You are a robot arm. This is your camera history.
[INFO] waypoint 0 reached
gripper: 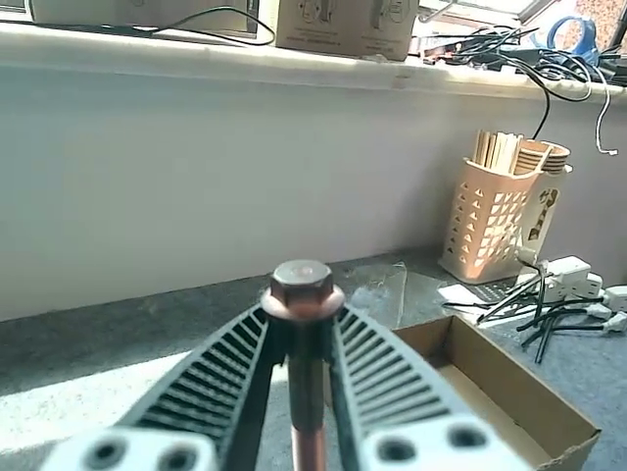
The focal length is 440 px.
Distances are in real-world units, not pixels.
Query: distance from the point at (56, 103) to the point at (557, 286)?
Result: 60.0 cm
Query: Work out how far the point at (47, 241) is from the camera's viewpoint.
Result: 42.8 cm
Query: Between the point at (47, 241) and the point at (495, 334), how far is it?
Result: 48.1 cm
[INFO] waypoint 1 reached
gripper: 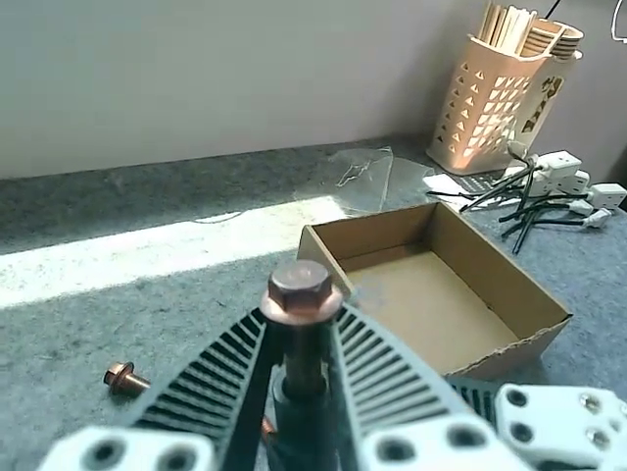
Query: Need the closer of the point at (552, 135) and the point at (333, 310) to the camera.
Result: The point at (333, 310)
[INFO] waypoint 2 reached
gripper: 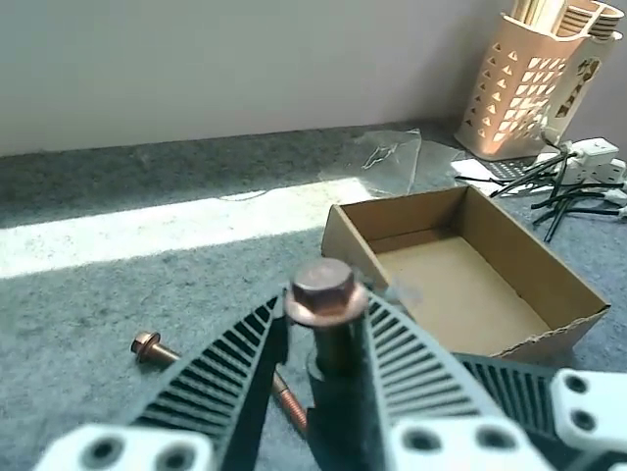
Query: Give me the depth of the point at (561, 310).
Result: 34.3 cm
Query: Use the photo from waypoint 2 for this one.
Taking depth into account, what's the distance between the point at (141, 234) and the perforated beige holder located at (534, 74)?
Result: 44.8 cm
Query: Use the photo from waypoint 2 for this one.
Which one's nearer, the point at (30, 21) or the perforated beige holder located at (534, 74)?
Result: The point at (30, 21)
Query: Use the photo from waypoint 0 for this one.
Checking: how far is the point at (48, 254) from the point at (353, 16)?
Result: 41.3 cm
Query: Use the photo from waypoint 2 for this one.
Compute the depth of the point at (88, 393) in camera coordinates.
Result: 25.4 cm
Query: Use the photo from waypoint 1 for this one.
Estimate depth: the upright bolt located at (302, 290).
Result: 11.3 cm
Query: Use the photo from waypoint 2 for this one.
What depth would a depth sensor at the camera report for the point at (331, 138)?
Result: 54.3 cm
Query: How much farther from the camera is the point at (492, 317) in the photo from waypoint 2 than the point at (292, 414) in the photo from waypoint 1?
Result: 22.9 cm
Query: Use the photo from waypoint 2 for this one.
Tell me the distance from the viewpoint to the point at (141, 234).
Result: 36.2 cm
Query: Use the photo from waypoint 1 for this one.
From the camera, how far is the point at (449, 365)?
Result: 33.2 cm
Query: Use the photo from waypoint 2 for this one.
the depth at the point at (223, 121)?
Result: 49.1 cm
